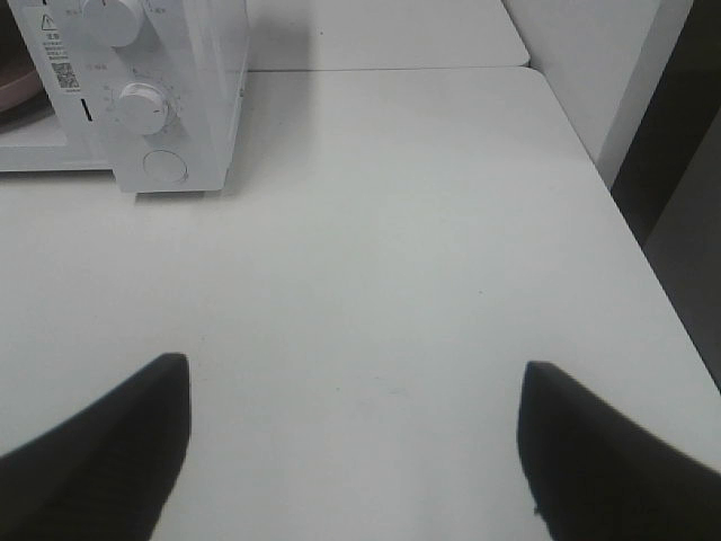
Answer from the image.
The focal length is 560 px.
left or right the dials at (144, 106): left
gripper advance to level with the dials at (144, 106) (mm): 337
